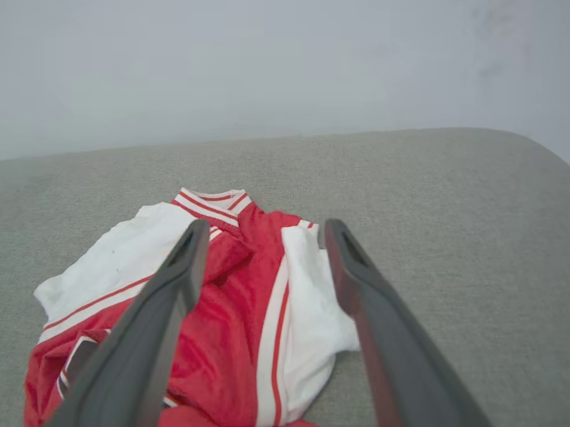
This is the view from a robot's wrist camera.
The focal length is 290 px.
Operator: Need depth of the garment located at (240, 296) from the camera. No need to be exact. Reply in plain English.
Robot: The garment located at (240, 296) sits about 215 mm away.
Operator: What's the camera's distance to point (133, 50)? No need to be exact. Reply in plain English.
Robot: Somewhere near 511 mm.
Operator: whats closer to the camera point (361, 386) or point (253, 106)
Reply in plain English.
Robot: The closer one is point (361, 386).
Operator: What distance is point (450, 396) from the camera at? No need to be exact. Reply in plain English.
Robot: 56 mm, roughly.
Operator: Calculate the distance from the garment located at (240, 296) to point (133, 50). No need to be exact. Reply in plain English.
Robot: About 534 mm.
Operator: Give the depth of point (103, 138) relative to the camera. No need to be exact. Reply in plain English.
Robot: Its depth is about 630 mm.
Operator: Depth of point (43, 251) from the viewer? No need to be exact. Reply in plain English.
Robot: I'd say 273 mm.
Operator: Based on this photo, what's the distance between point (450, 396) and point (256, 276)? No need to be exact. Reply in plain English.
Robot: Roughly 182 mm.
